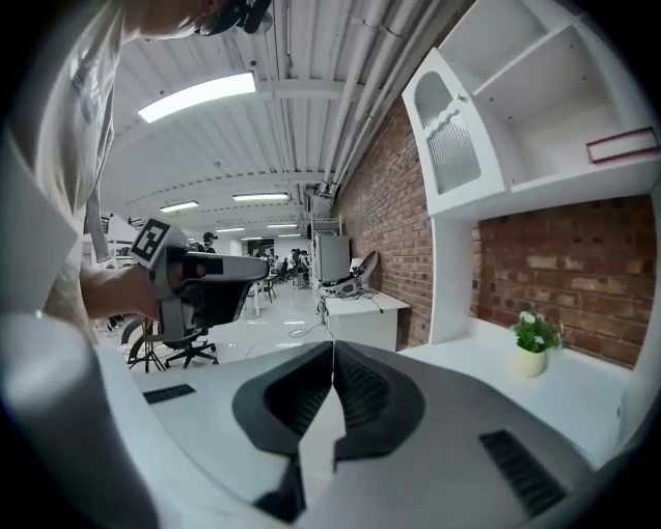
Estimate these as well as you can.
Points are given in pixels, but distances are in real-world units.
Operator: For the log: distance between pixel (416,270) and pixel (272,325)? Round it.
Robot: Estimated: 2.5 m.
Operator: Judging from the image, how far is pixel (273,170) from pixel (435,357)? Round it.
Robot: Roughly 3.5 m.
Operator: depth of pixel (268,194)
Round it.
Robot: Depth: 3.1 m.
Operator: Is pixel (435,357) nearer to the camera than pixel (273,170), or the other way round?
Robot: Pixel (435,357) is closer to the camera.
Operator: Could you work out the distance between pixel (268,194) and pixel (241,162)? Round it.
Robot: 0.9 m
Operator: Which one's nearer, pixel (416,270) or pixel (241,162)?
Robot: Pixel (416,270) is closer.
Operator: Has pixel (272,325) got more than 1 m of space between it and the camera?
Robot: Yes.
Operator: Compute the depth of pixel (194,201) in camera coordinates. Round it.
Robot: I'd say 2.6 m.
